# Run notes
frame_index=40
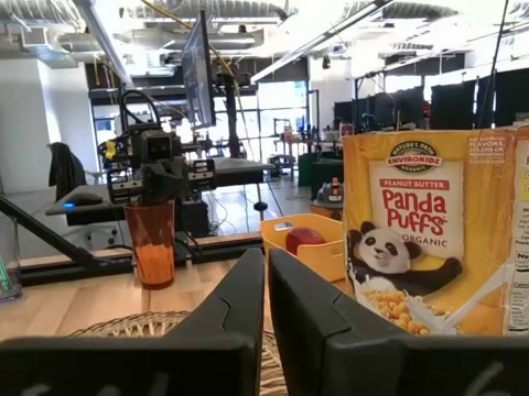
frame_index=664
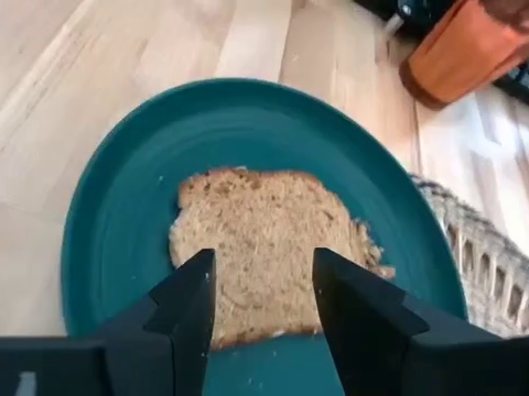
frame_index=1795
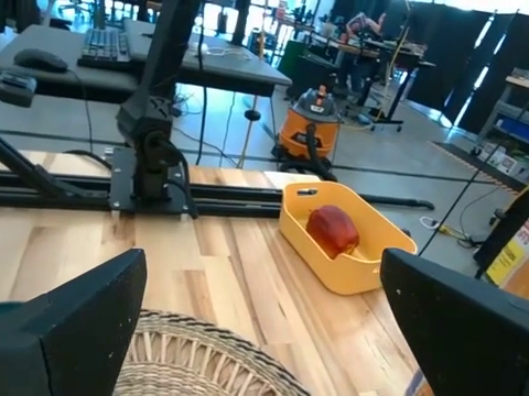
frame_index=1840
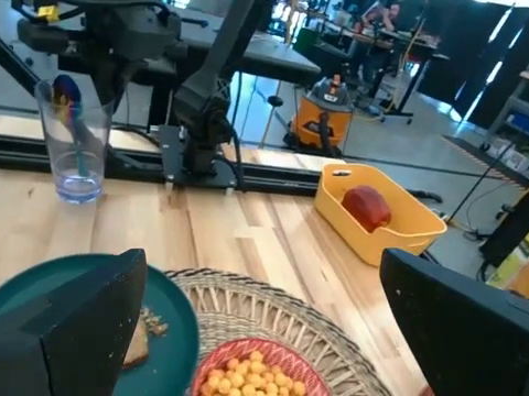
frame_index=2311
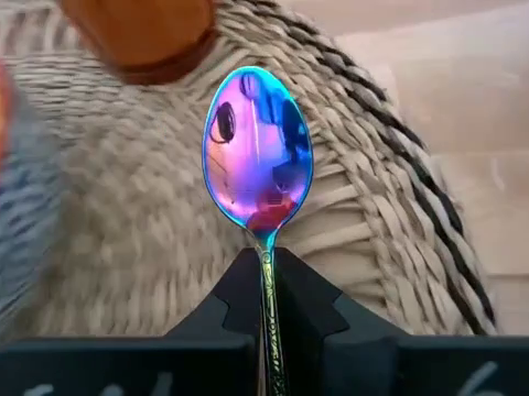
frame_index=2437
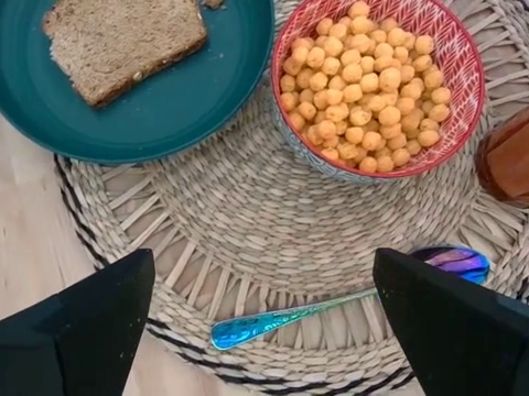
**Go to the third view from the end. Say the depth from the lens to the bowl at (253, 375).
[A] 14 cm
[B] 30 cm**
[B] 30 cm

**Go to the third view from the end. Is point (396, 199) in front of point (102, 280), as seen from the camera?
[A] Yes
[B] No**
[B] No

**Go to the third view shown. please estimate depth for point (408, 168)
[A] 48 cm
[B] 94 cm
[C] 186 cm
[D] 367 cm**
[D] 367 cm

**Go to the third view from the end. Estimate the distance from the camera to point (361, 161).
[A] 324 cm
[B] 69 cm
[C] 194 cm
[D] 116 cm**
[A] 324 cm

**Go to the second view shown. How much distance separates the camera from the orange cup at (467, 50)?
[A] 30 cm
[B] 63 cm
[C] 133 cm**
[A] 30 cm

